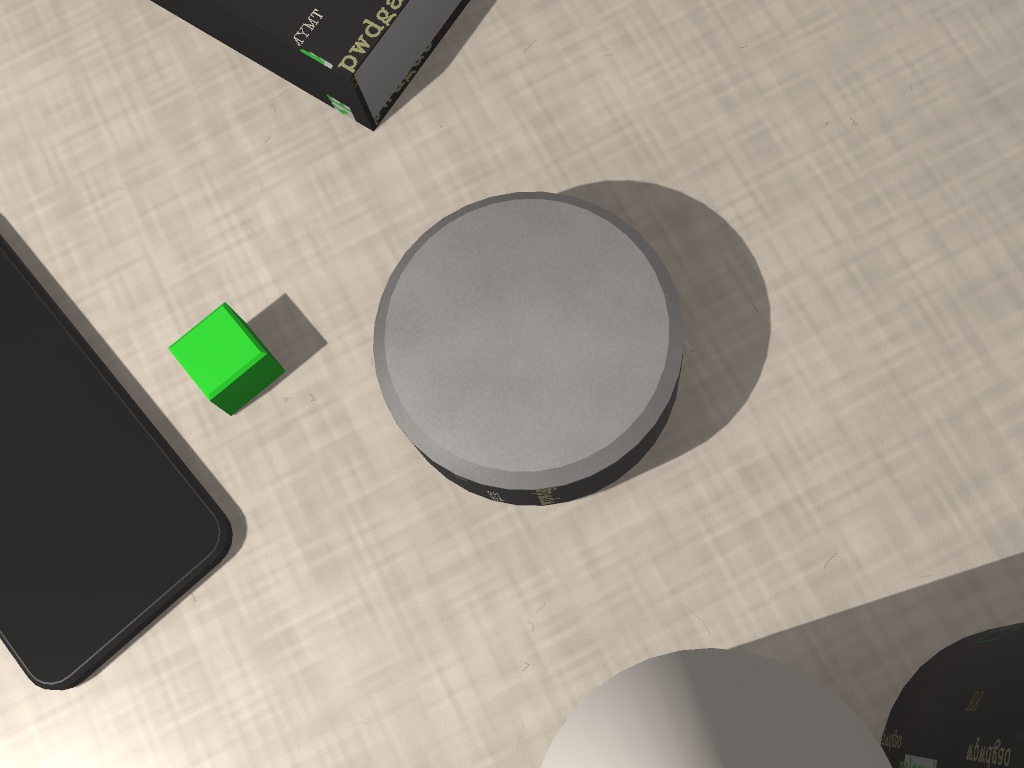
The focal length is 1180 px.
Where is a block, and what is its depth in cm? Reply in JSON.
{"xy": [226, 359], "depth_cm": 34.0}
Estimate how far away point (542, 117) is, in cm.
37.3
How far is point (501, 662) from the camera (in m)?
0.331
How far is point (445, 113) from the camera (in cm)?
37.7
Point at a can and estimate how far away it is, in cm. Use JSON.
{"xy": [530, 347], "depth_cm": 31.7}
